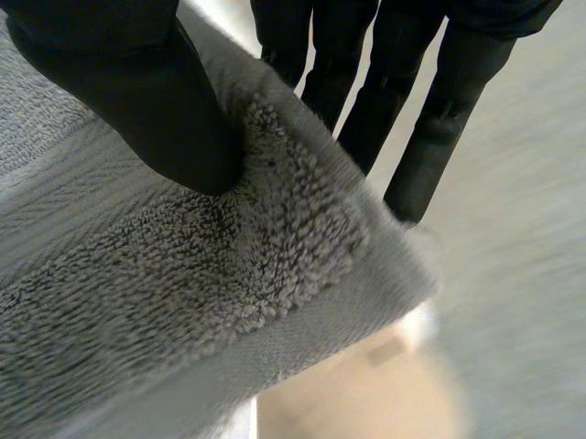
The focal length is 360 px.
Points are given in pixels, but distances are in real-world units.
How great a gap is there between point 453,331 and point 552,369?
0.145 metres

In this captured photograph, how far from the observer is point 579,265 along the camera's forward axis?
49.4 cm

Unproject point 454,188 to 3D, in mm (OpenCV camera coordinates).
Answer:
(248, -42, 542)

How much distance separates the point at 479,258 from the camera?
553mm

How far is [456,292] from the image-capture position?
0.583 m

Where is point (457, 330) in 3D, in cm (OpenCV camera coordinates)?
(27.9, 19.0, 59.6)

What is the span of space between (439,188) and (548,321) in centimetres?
25.2

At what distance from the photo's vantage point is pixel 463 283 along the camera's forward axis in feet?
1.883

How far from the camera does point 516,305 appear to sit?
21.43 inches

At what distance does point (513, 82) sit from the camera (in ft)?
1.552

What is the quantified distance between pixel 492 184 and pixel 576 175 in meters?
0.098

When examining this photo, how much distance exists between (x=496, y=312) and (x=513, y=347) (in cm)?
6.3

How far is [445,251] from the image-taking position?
22.56 inches

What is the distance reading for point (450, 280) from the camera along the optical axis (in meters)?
0.582
